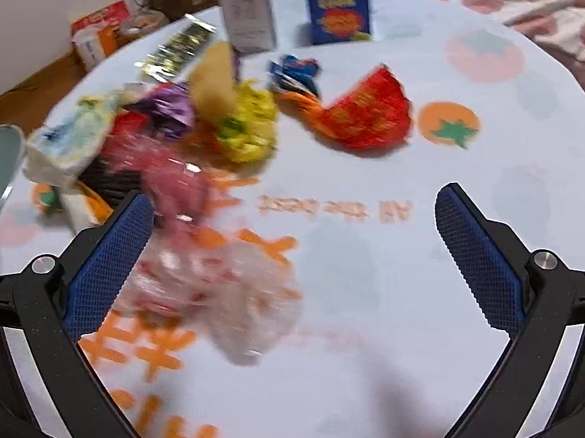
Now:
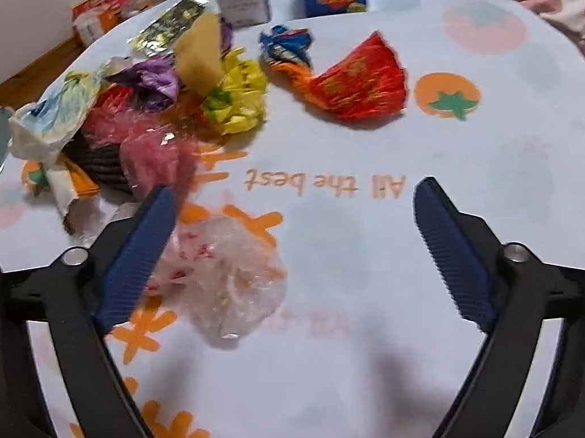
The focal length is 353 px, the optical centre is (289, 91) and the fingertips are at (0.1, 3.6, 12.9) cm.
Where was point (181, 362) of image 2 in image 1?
[204, 379]
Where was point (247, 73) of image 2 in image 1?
[260, 103]
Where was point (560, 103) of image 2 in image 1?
[557, 130]
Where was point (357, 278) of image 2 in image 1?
[369, 298]
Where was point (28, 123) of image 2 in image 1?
[43, 147]
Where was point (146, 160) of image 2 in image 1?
[166, 188]
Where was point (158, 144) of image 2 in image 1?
[177, 172]
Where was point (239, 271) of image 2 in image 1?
[259, 293]
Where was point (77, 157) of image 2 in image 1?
[90, 181]
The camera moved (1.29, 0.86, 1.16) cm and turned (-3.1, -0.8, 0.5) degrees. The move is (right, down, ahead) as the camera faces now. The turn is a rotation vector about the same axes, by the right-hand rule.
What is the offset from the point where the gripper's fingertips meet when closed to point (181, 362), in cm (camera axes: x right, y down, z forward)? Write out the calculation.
Same point in image 1: (204, 379)
Lens distortion: too large to triangulate
Depth by eye ≈ 13.6 cm
Right of the camera ≈ -5.6 cm
Down from the camera ≈ 14.1 cm
From the fingertips = (right, down, depth) − fingertips = (-5.6, 14.1, 13.6) − (0.1, 3.6, 12.9) = (-5.7, 10.5, 0.7) cm
Between the fingers? no
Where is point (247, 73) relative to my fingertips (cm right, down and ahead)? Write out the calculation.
Same point in image 1: (260, 103)
Lens distortion: small
Without the rotation = (260, 103) rotated by (3.1, 0.8, -0.5) degrees = (265, 84)
Disparity in x = 265 − 247 = 18 px
Pixels from centre = 265 − 289 = -24 px
Depth = (focal length × move right − pixels from centre × move ahead) ÷ disparity = (353 × 1.29 − (-24) × 1.16) ÷ 18 = (455.37 − (-27.84)) ÷ 18 = 483.21 ÷ 18 = 26.8 cm
Right of the camera = (x − centre x) × depth ÷ focal length = (247 − 289) × 26.8 ÷ 353 = -3.2 cm
Down from the camera = (y − centre y) × depth ÷ focal length = (73 − 91) × 26.8 ÷ 353 = -1.4 cm
From the fingertips = (right, down, depth) − fingertips = (-3.2, -1.4, 26.8) − (0.1, 3.6, 12.9) = (-3.3, -5.0, 13.9) cm
Between the fingers? no
